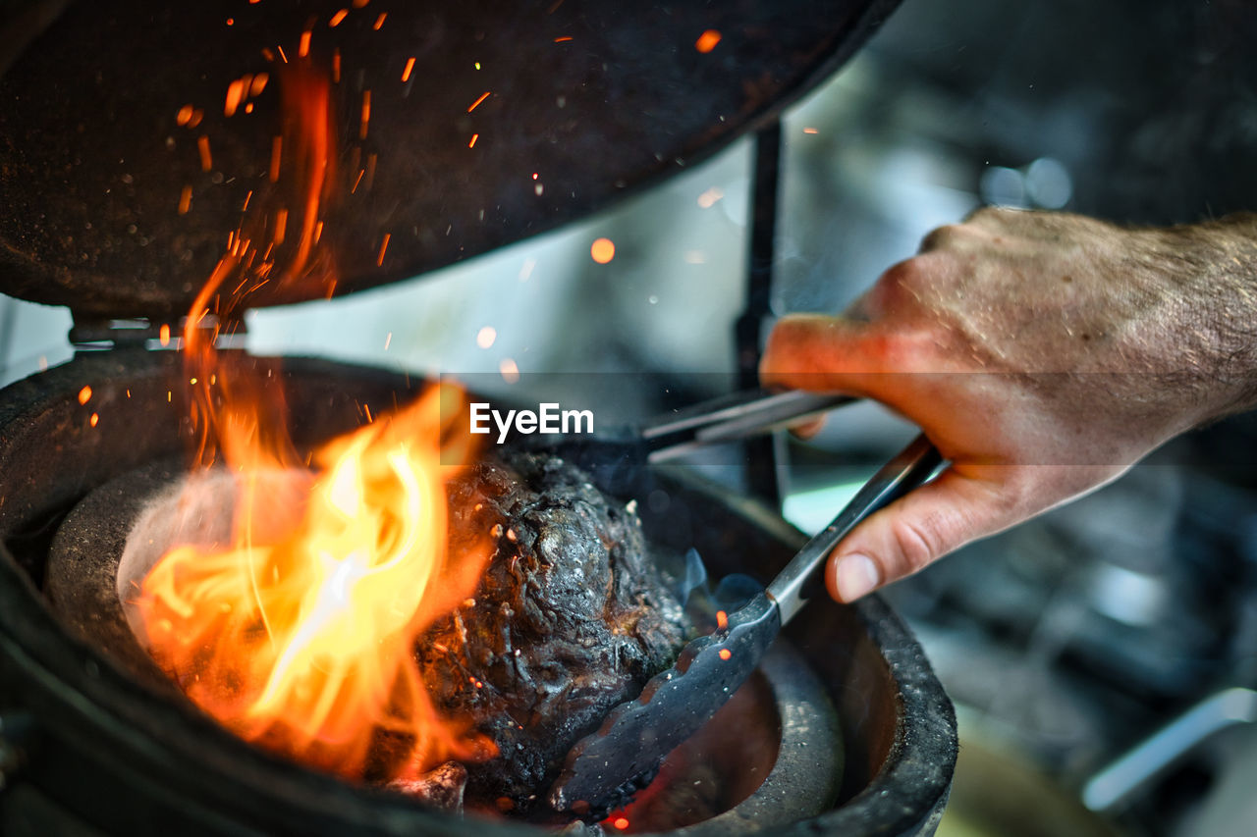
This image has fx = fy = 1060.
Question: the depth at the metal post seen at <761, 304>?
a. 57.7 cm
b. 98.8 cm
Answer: a. 57.7 cm

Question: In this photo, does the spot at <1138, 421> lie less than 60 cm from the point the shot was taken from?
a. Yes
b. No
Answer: a. Yes

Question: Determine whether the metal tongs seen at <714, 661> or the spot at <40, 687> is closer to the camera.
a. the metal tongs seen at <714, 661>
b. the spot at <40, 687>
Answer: b. the spot at <40, 687>

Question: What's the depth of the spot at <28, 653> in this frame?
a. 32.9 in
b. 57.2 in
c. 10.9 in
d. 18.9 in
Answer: c. 10.9 in

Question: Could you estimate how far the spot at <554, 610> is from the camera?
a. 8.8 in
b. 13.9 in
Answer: b. 13.9 in

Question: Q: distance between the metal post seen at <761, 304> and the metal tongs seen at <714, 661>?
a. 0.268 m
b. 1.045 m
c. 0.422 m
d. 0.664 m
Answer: a. 0.268 m

